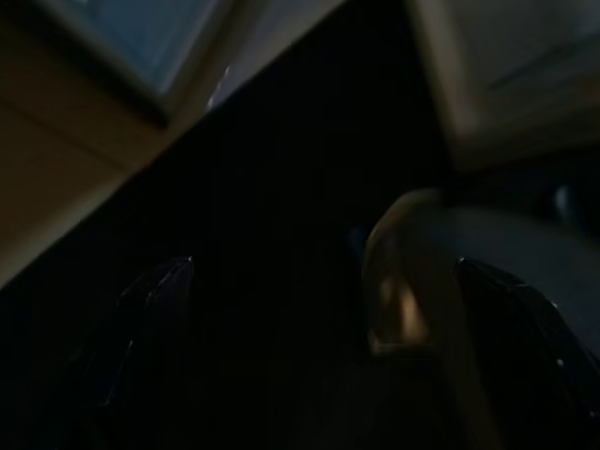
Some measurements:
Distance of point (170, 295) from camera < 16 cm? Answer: Yep.
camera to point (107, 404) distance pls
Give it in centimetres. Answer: The camera is 6.3 cm from point (107, 404).
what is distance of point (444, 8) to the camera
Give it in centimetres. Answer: It's roughly 58.3 cm from the lens.
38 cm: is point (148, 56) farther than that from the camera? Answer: Yep.
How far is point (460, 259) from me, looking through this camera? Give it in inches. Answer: Its depth is about 4.5 in.
